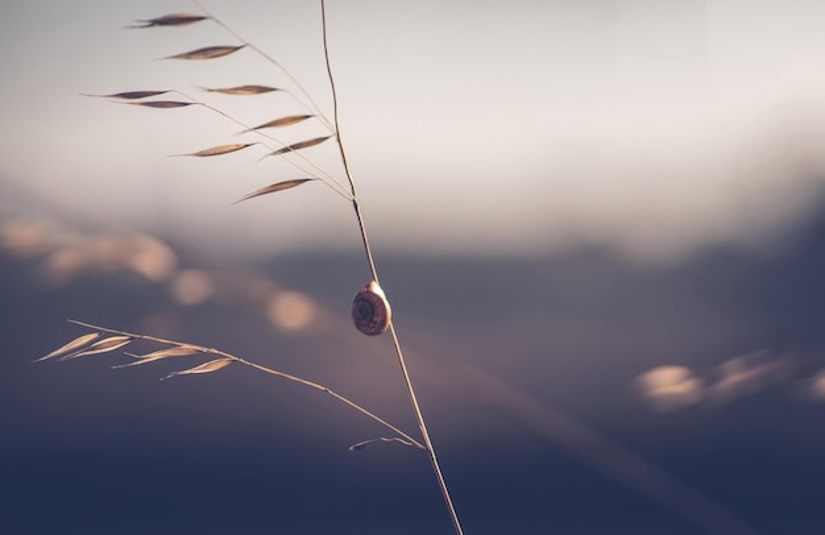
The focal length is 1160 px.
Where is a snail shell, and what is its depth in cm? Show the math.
Location: (370, 310)
Edges: (369, 282), (373, 335)
Size in the image = sqrt((373 - 369)^2 + (335 - 282)^2) = 53 px
Real size: about 1.3 cm
Depth = focal length * real size / size in the image = 1160 * 1.3 / 53 = 28.5 cm
